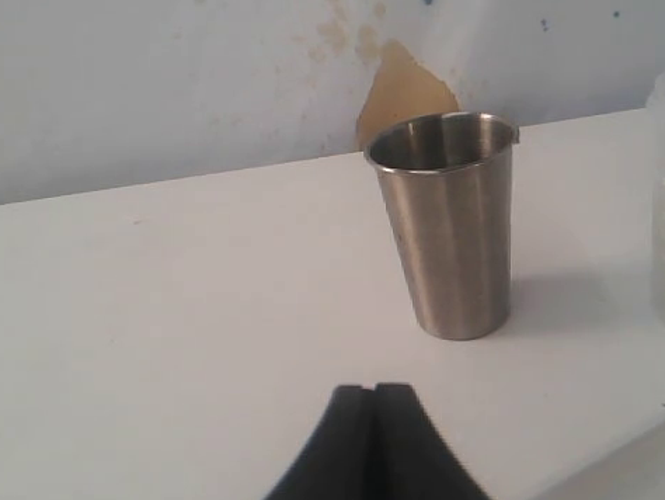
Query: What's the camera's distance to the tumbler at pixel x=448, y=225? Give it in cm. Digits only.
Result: 38.6
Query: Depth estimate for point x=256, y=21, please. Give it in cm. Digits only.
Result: 72.9
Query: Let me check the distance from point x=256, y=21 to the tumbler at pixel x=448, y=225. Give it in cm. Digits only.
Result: 43.5
